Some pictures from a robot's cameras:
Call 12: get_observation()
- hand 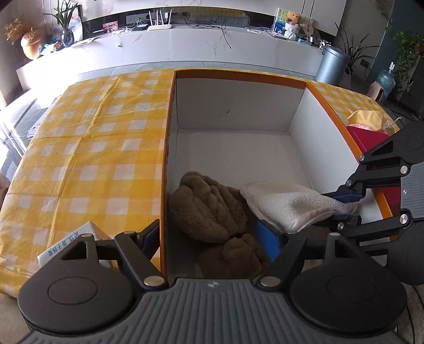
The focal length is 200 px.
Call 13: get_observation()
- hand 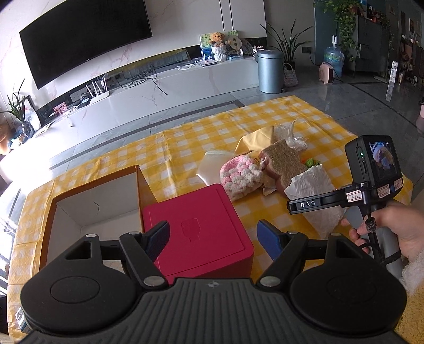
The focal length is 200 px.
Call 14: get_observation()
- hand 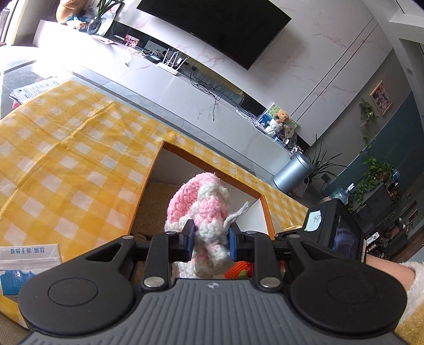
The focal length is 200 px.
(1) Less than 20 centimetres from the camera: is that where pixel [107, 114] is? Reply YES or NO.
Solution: NO
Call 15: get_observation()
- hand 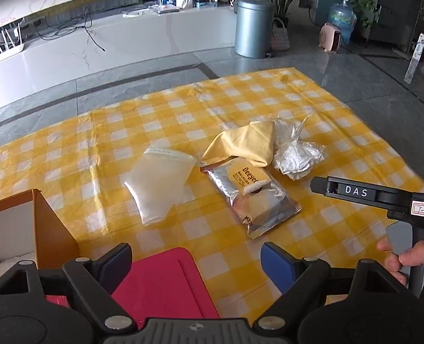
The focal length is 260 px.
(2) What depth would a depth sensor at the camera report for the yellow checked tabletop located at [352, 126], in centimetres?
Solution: 49.0
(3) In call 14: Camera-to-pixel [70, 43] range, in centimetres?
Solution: 114.0
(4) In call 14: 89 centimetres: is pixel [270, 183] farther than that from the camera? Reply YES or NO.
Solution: YES
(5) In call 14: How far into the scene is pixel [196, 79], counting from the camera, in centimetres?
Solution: 170.1
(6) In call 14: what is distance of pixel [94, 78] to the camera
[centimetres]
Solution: 130.9
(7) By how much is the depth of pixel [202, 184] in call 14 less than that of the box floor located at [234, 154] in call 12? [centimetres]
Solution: 14.8
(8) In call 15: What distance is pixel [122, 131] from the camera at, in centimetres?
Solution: 44.4
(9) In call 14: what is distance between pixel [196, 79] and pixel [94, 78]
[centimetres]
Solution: 93.6
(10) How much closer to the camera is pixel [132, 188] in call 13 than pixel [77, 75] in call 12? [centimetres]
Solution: 96.9
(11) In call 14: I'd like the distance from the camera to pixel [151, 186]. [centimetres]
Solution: 32.1
